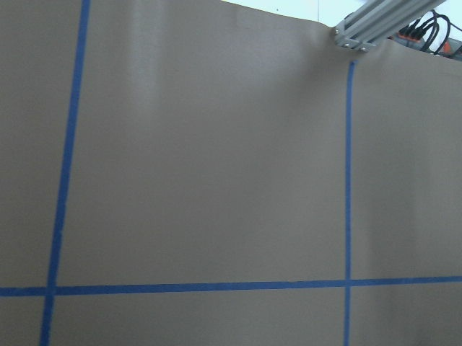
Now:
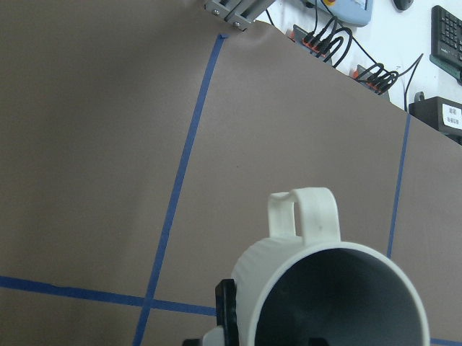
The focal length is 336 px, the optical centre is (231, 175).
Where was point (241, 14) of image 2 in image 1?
[368, 41]
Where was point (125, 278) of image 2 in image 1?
[335, 269]
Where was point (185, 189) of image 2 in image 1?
[357, 193]
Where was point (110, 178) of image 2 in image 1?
[307, 199]
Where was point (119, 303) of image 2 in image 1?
[336, 287]
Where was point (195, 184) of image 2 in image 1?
[362, 188]
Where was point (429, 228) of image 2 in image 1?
out of view
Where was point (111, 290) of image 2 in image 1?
[329, 279]
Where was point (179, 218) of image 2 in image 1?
[358, 216]
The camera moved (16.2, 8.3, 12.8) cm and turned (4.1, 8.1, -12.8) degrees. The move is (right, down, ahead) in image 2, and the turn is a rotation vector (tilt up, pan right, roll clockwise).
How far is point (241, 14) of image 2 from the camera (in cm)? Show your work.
Same point in image 1: (368, 41)
Lens distortion: small
Without the rotation = (368, 41) rotated by (-4.1, -8.1, 12.8) degrees = (335, 100)
Shift in x = 335 - 241 = 94 px
Pixels from centre = 335 - 231 = 104 px
Depth = (focal length * move right - pixels from centre * move ahead) / shift = (336 * 16.2 - 104 * 12.8) / 94 = (5443.2 - 1331.2) / 94 = 4112 / 94 = 43.7 cm
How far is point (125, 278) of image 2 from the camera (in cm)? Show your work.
Same point in image 1: (335, 269)
Lens distortion: small
Without the rotation = (335, 269) rotated by (-4.1, -8.1, 12.8) degrees = (261, 308)
Shift in x = 261 - 125 = 136 px
Pixels from centre = 261 - 231 = 30 px
Depth = (focal length * move right - pixels from centre * move ahead) / shift = (336 * 16.2 - 30 * 12.8) / 136 = (5443.2 - 384) / 136 = 5059.2 / 136 = 37.2 cm
